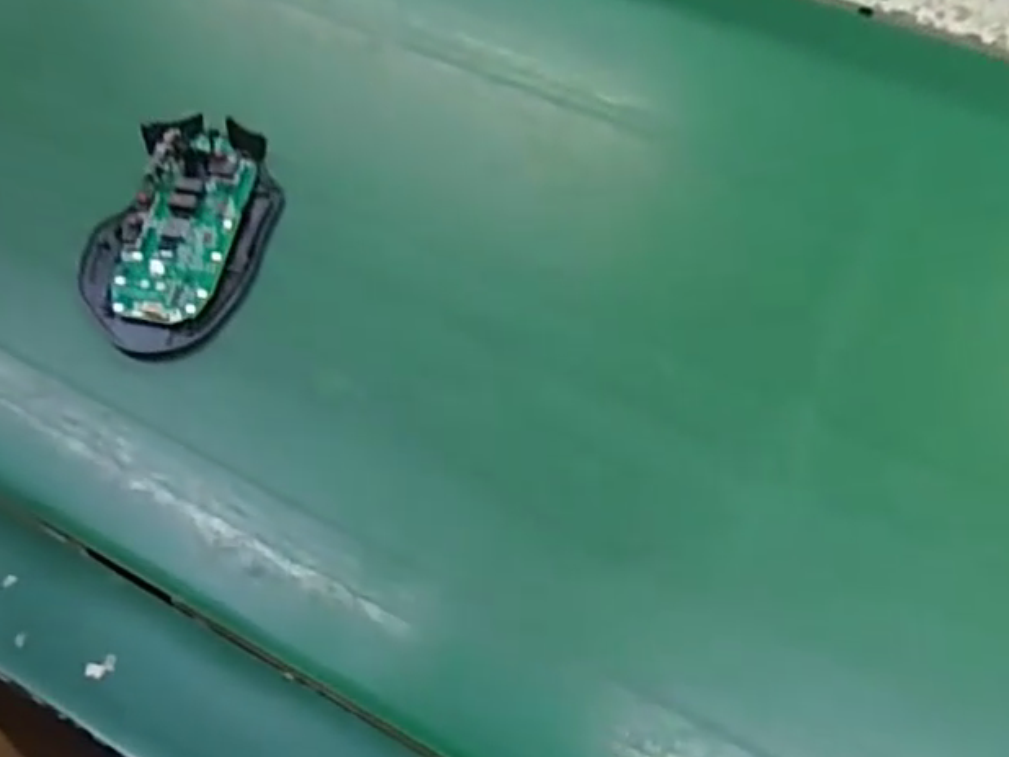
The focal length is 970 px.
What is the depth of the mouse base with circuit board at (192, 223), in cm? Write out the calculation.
Edge pixels: (236, 120), (127, 355)
Real span: about 11.4 cm
Apparent span = sqrt((236 - 127)^2 + (355 - 120)^2) = 259 px
Distance from the camera = focal length * real span / apparent span = 970 * 11.4 / 259 = 42.7 cm
